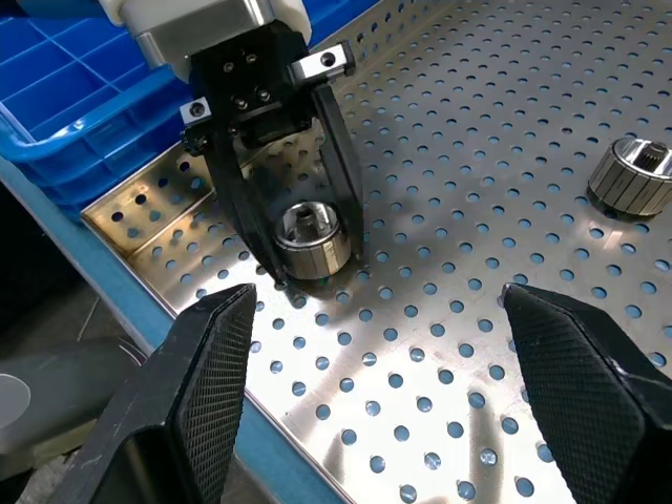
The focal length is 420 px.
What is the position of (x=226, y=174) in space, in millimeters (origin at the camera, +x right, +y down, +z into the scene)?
(-47, -36, 188)

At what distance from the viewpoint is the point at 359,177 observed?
187 millimetres

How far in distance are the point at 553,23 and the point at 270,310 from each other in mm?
300

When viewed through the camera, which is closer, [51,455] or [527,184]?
[527,184]

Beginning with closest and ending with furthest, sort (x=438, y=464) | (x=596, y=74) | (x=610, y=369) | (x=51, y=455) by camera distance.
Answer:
(x=610, y=369) < (x=438, y=464) < (x=596, y=74) < (x=51, y=455)

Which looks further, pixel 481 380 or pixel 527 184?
pixel 527 184

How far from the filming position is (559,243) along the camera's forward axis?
0.668 ft

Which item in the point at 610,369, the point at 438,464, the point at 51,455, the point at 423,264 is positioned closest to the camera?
the point at 610,369

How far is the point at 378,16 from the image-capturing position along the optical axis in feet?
0.931

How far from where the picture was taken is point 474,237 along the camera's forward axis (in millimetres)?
212

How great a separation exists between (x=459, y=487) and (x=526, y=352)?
8.9cm

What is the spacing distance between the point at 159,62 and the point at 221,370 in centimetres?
11.3

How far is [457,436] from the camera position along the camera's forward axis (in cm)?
16.3

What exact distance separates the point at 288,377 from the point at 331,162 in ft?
0.321

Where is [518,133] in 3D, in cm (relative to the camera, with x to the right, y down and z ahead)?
(11.3, -7.2, 24.8)

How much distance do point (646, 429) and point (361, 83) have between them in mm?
282

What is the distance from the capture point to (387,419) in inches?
6.69

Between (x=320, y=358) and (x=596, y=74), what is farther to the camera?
(x=596, y=74)

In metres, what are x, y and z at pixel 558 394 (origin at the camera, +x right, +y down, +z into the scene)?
(0.044, 0.027, 0.079)

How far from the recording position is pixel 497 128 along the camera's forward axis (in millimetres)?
253

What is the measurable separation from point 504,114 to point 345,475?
224 mm

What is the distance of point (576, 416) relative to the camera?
73mm

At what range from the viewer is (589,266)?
0.195 m
